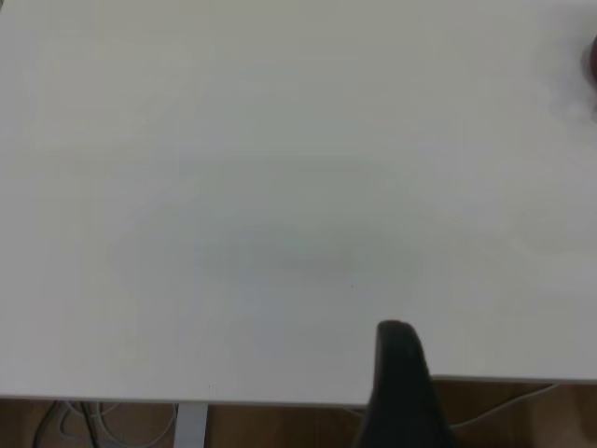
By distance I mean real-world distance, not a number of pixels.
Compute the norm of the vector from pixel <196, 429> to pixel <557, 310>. approx 40.2 inches
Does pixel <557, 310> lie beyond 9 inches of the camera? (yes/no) Yes.
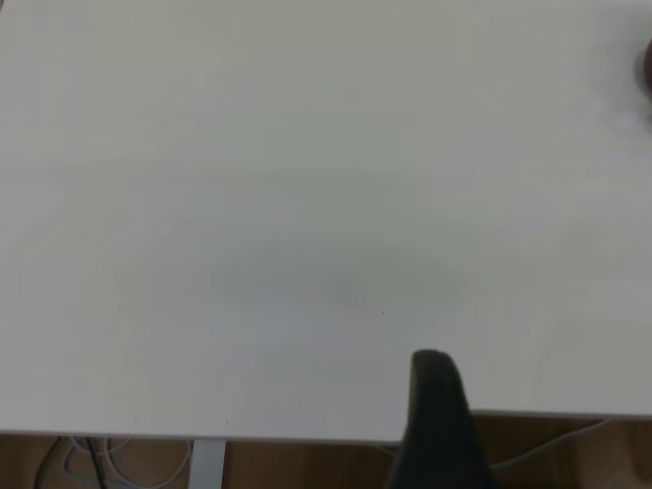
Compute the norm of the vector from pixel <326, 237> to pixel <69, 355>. approx 8.5 inches
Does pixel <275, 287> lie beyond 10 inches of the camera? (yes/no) Yes.
